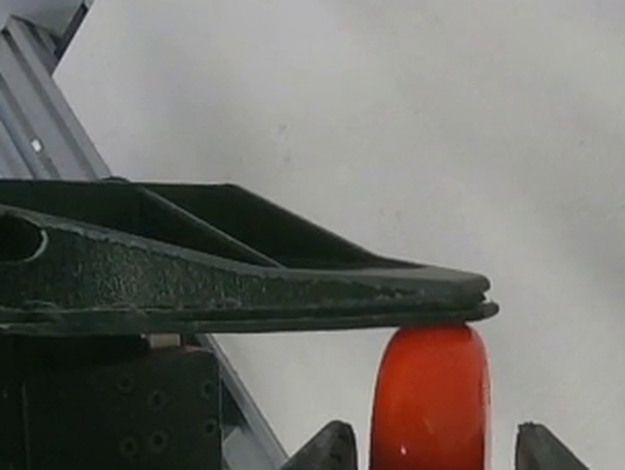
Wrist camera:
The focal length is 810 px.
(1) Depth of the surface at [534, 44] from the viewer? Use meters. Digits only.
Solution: 0.390
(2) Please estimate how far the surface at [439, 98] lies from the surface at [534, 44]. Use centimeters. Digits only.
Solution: 5.7
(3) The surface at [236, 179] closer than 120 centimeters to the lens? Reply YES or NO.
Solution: YES.
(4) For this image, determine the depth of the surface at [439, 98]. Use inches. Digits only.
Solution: 16.6
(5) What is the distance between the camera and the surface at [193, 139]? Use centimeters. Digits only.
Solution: 54.7
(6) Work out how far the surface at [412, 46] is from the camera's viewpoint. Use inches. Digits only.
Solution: 17.3
